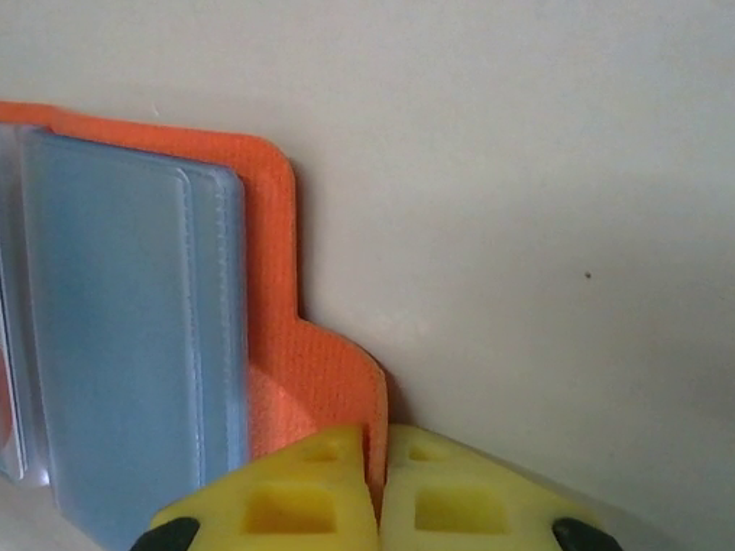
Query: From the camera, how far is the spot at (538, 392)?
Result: 79 mm
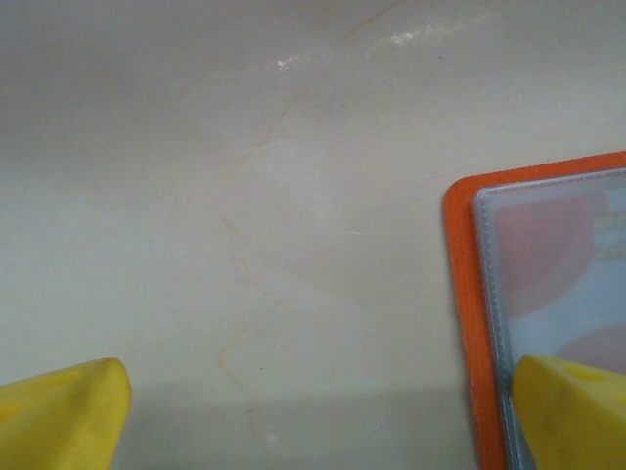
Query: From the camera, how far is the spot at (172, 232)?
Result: 114 mm
